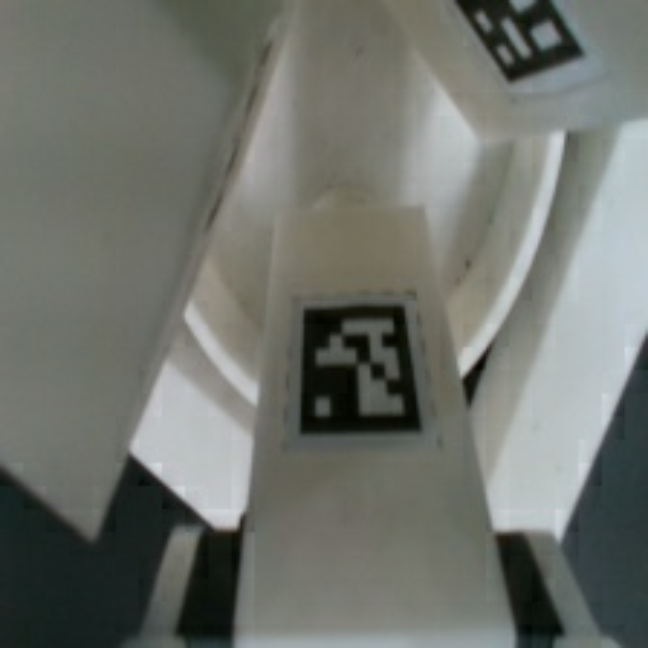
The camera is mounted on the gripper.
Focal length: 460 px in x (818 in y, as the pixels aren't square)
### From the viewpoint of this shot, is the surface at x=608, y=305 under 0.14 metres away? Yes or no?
yes

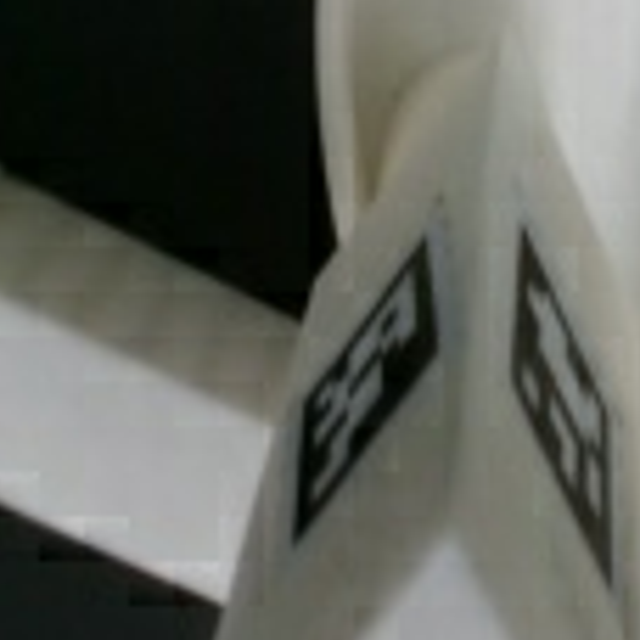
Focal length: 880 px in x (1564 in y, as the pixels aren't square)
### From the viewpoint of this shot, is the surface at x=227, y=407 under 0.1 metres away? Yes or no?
no

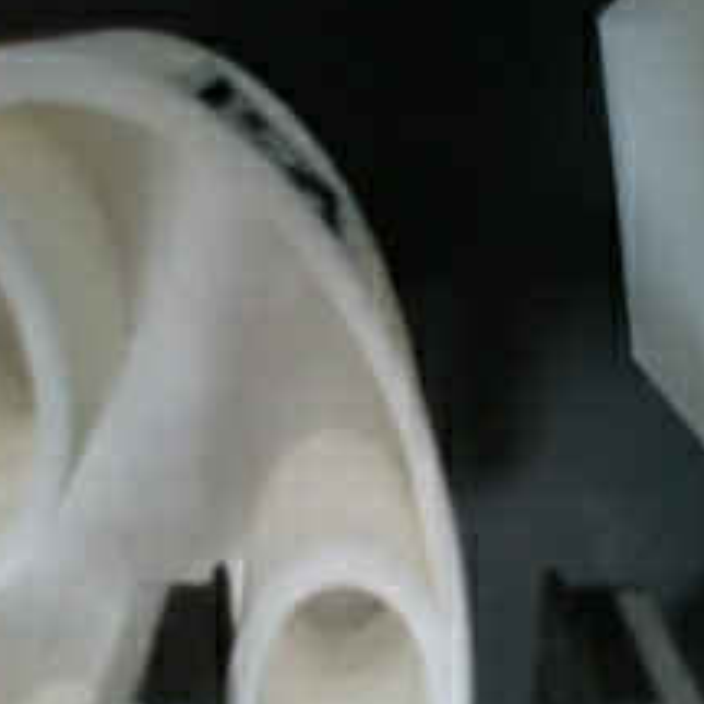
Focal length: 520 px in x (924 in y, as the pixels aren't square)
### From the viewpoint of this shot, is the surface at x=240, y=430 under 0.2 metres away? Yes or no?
yes

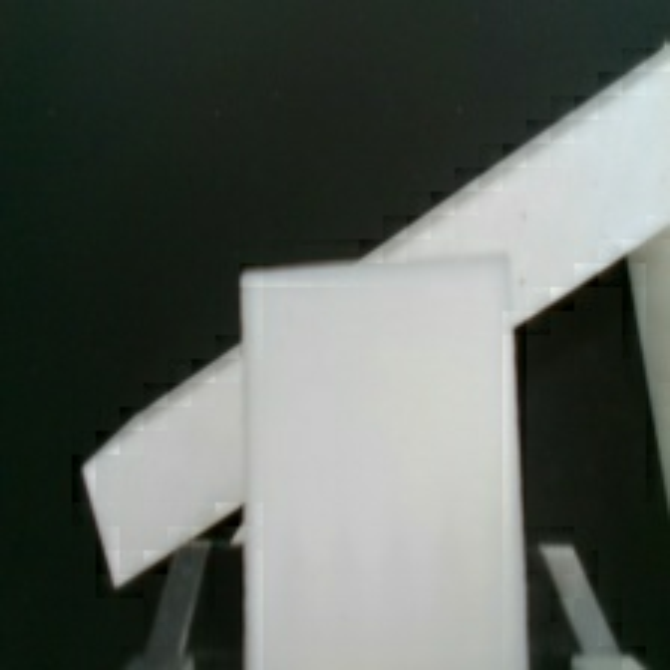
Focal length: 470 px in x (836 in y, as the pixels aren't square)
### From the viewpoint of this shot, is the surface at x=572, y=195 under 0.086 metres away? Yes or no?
no

